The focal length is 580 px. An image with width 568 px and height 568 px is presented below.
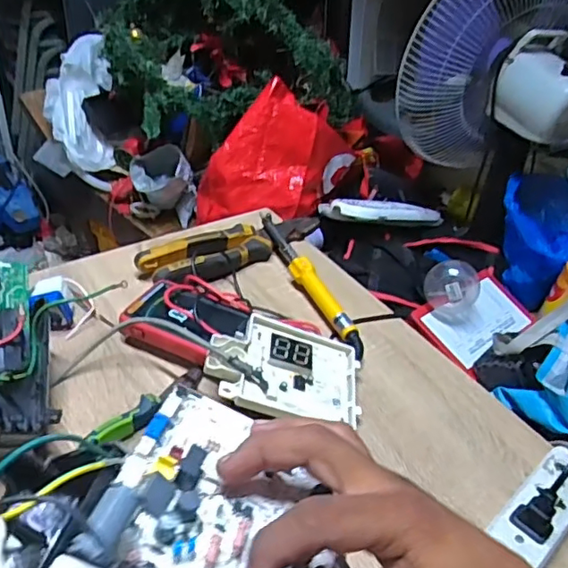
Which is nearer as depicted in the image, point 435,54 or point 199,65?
point 435,54

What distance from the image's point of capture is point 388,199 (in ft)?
4.485

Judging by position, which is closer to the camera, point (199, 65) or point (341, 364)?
point (341, 364)

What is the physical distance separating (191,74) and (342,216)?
1.497 ft

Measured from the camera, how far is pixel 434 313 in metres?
1.028

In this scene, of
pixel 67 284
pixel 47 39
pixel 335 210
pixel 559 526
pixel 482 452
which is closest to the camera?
pixel 559 526

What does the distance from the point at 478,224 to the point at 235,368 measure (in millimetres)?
871

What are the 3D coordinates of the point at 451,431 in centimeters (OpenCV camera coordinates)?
(14.8, 13.1, 50.4)

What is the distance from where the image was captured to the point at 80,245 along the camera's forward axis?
5.451ft

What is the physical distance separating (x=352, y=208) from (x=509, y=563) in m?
0.936

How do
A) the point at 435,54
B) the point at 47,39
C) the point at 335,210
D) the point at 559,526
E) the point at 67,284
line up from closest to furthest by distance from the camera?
the point at 559,526 → the point at 67,284 → the point at 435,54 → the point at 335,210 → the point at 47,39

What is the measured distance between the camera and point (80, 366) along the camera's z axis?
527 millimetres

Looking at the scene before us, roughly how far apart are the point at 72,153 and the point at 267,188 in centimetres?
51.3

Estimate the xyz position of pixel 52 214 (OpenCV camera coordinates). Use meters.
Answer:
(-0.716, -0.212, 1.812)

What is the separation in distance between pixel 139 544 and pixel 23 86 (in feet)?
5.680

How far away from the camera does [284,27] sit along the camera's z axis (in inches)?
46.02

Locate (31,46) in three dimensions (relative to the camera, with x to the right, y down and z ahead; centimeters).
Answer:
(-70.1, -65.4, 166.4)

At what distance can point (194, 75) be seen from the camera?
1.289m

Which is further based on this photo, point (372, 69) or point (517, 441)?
point (372, 69)

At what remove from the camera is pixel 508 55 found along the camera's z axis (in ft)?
3.296

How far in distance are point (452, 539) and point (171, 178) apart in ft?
3.603

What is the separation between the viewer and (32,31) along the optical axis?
1.649 metres

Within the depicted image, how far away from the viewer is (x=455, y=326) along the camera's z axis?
40.55 inches
